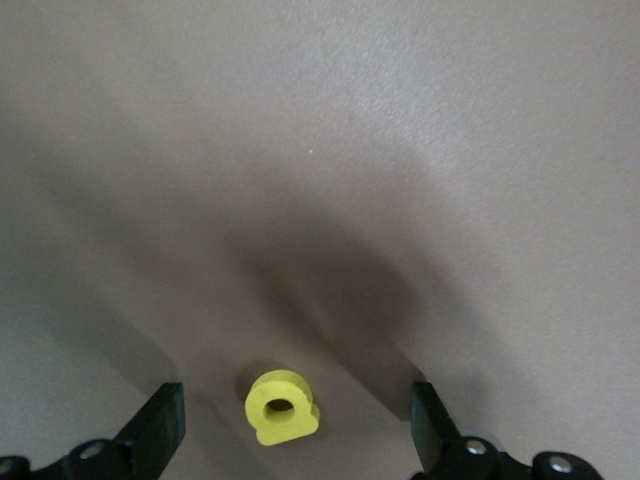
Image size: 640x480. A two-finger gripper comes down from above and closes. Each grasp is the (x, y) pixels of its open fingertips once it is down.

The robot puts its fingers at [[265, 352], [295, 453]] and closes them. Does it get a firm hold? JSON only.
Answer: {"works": true}

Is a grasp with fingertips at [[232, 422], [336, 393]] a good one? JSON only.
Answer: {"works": true}

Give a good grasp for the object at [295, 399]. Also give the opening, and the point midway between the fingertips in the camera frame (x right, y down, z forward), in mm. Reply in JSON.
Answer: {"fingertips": [[225, 420], [339, 385]], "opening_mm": 47, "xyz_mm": [-16, 61, 147]}

